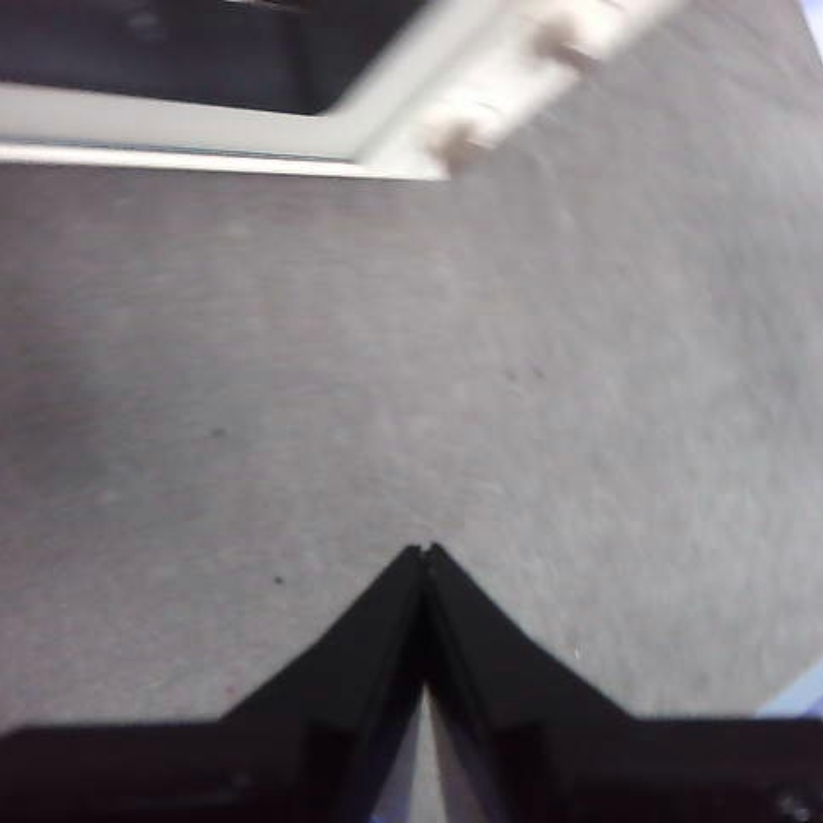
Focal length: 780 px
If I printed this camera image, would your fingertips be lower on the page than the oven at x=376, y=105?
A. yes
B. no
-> A
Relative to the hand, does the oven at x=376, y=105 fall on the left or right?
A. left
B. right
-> A
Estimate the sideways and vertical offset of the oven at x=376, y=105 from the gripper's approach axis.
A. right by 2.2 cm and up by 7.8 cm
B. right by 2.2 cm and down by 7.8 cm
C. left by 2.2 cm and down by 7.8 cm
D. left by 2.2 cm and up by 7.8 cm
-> D
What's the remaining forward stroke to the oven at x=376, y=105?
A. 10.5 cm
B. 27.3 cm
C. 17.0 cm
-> B
